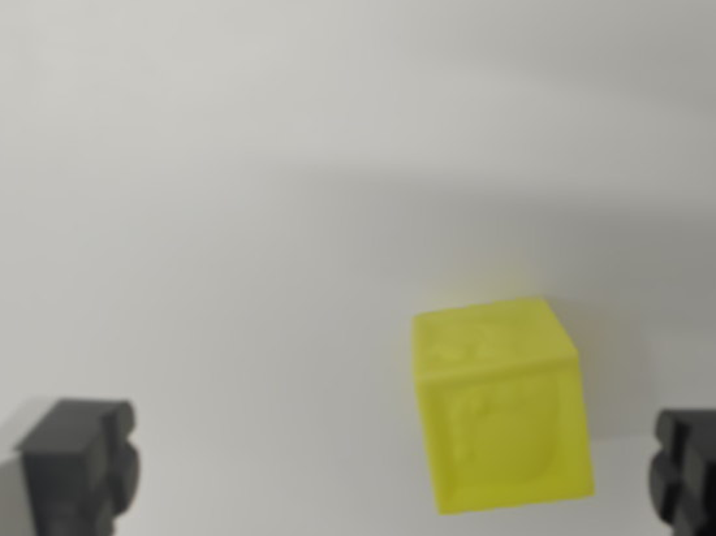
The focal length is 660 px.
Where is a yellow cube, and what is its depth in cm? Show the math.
Position in the image: (496, 364)
Opposite edges: (487, 305), (514, 505)
Apparent size = √((514 - 487)² + (505 - 305)²) = 202 px
Physical size ≈ 7.3 cm
Depth = focal length × physical size / apparent size = 660 × 7.3 / 202 = 23.9 cm
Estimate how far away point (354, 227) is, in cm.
25.6
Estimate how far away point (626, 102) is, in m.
0.243
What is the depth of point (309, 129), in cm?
24.6
